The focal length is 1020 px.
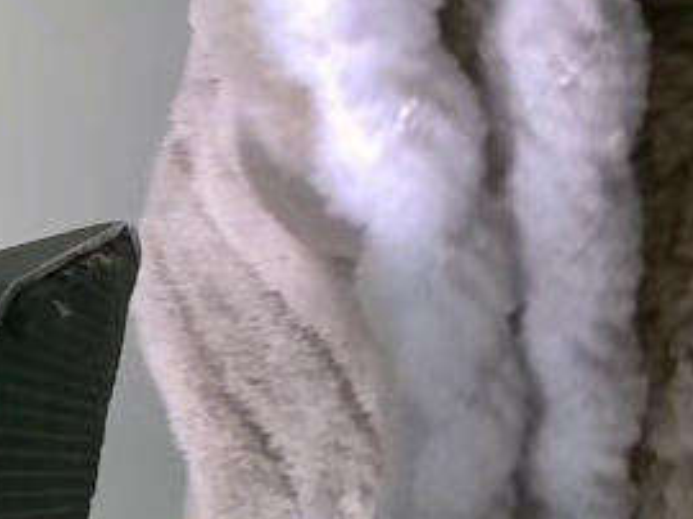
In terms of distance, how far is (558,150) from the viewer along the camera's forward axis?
61 millimetres

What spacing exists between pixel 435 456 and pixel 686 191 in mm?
24

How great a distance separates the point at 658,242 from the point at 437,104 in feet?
0.06

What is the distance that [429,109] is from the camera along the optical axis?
0.06 meters

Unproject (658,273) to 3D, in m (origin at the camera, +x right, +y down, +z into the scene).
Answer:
(0.021, 0.001, 0.067)

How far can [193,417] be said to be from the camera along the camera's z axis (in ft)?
0.40

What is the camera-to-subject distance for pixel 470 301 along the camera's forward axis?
64 millimetres

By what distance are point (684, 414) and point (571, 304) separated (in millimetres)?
12

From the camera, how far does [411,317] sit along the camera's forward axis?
65mm

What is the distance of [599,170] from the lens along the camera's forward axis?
0.06m

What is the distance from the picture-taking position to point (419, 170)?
6.2 cm

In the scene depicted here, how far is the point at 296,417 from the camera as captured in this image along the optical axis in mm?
93

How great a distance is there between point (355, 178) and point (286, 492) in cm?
4.1

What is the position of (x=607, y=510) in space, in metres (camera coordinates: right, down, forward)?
(0.017, 0.017, 0.068)

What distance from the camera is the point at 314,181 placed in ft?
0.22

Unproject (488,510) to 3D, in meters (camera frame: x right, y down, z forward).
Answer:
(0.010, 0.017, 0.069)
